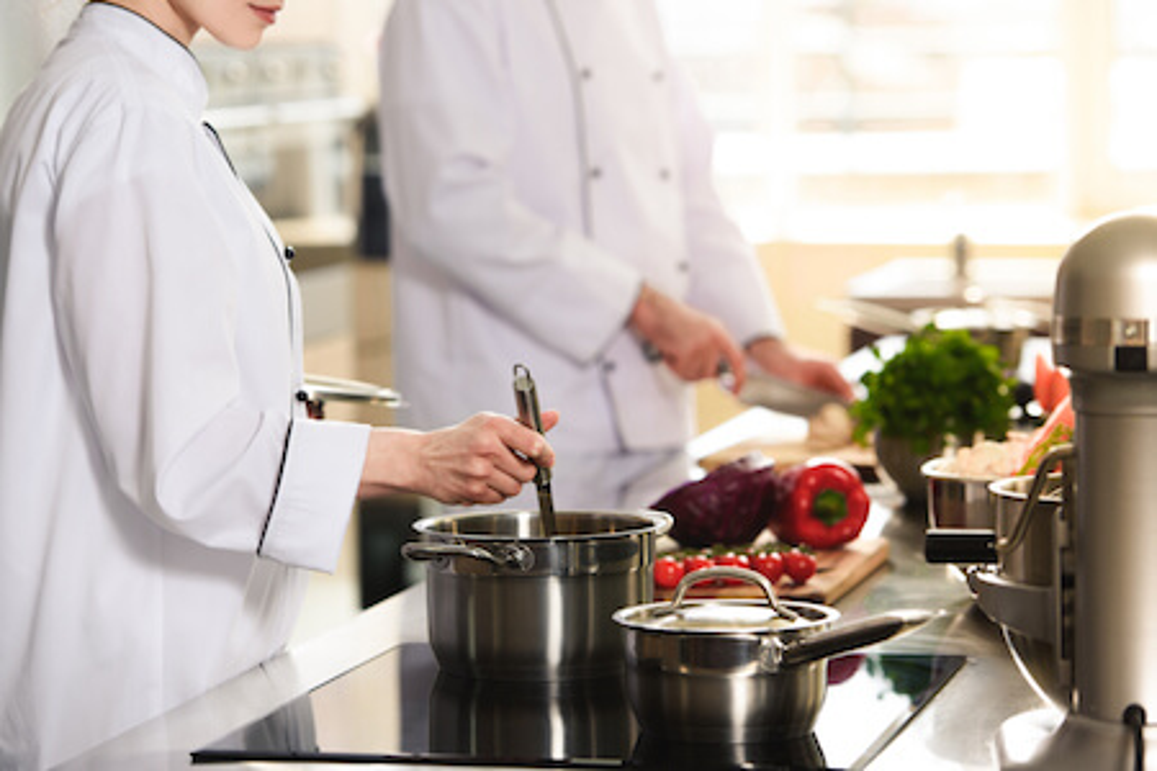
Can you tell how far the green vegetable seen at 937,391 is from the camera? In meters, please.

3.12 m

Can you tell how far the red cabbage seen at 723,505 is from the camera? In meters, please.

2.78 m

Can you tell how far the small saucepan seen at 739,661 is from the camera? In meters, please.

2.05 m

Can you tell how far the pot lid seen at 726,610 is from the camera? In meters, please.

2.11 m

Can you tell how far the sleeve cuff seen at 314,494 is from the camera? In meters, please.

2.31 m

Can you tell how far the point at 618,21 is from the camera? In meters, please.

3.85 m

